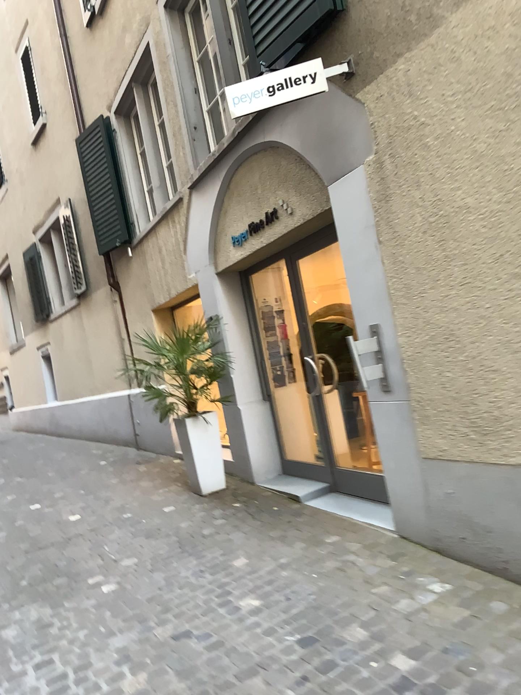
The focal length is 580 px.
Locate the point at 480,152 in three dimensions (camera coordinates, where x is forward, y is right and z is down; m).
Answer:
(2.53, 0.95, -0.84)

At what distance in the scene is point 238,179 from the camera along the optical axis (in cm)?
480

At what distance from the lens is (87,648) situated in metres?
2.83

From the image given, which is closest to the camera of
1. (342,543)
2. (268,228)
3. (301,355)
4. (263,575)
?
(263,575)

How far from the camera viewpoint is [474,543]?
2.92 metres

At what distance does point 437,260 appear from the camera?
2.87 metres

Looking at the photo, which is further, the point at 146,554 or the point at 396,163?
the point at 146,554

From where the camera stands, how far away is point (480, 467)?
284 centimetres

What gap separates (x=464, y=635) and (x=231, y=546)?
179cm

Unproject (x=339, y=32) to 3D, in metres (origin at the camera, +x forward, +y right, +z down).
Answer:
(3.24, 0.43, -1.74)

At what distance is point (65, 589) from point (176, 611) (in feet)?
3.14

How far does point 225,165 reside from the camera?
4.82 meters

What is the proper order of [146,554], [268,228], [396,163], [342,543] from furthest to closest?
[268,228] → [146,554] → [342,543] → [396,163]

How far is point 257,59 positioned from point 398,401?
2290 mm

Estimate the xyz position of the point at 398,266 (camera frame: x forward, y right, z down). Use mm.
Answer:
(3123, 736, -425)

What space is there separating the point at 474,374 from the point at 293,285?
2098 millimetres

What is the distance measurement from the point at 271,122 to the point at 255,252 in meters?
0.96

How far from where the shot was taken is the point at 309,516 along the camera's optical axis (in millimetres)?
4184

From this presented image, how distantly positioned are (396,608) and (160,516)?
2.54 meters

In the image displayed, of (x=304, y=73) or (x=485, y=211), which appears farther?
(x=304, y=73)

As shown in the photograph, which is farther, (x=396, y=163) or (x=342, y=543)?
(x=342, y=543)

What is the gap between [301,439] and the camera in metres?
4.97

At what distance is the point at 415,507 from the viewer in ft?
10.9
